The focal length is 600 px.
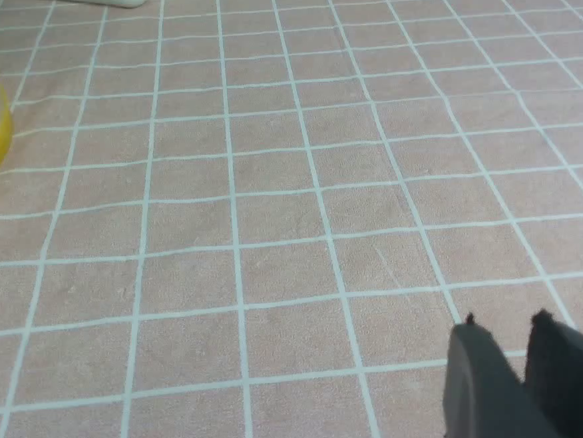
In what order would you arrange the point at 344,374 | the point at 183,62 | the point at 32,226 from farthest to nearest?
the point at 183,62
the point at 32,226
the point at 344,374

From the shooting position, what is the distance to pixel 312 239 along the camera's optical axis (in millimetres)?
315

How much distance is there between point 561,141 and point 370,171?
0.382 feet

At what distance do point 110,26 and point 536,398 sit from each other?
1.573ft

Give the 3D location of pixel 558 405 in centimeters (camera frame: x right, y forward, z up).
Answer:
(4.5, 10.5, -3.1)

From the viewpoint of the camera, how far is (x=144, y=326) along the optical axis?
276 millimetres

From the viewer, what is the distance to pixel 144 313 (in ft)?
0.923

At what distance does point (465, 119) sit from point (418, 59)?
0.080 m

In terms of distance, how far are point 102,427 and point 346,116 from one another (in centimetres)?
24.4

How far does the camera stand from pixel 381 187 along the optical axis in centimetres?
34.3

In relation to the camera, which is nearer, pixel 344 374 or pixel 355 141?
pixel 344 374

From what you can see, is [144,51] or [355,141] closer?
[355,141]

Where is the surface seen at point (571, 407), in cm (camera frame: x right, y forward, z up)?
(4.5, 10.0, -3.0)

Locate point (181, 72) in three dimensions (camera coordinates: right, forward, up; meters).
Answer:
(-0.082, 0.445, 0.109)

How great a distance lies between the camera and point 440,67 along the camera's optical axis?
1.435 feet

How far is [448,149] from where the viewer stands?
367mm

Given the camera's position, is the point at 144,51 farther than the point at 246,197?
Yes

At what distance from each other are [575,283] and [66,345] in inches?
9.30

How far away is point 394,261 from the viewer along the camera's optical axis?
11.89 inches

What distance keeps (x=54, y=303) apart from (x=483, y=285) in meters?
0.205

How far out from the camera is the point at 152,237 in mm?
319

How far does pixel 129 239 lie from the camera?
1.042ft

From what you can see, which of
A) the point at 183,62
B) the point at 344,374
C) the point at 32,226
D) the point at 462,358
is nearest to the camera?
the point at 462,358
